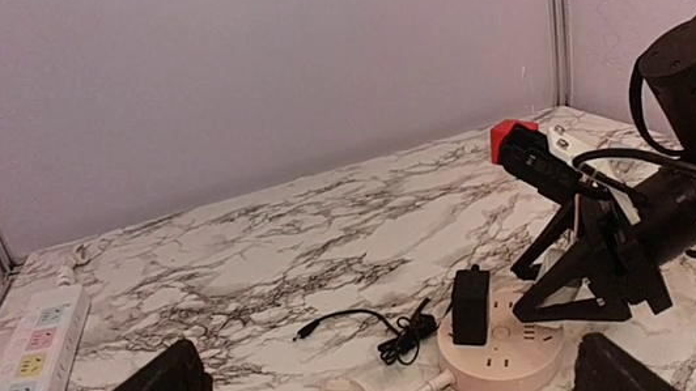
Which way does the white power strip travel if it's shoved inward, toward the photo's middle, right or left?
right
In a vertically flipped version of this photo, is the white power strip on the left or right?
left
